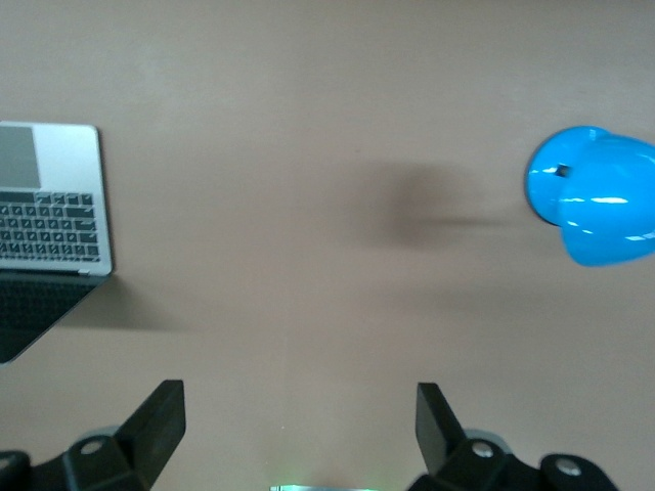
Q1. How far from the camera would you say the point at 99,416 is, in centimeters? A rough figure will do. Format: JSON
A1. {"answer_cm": 66}

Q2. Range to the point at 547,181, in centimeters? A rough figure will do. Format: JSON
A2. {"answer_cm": 54}

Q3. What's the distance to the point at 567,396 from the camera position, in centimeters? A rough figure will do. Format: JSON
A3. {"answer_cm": 65}

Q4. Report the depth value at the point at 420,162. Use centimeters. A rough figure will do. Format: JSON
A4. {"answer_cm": 55}

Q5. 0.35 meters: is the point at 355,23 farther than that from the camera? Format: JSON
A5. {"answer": true}

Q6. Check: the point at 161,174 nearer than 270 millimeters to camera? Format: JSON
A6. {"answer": false}

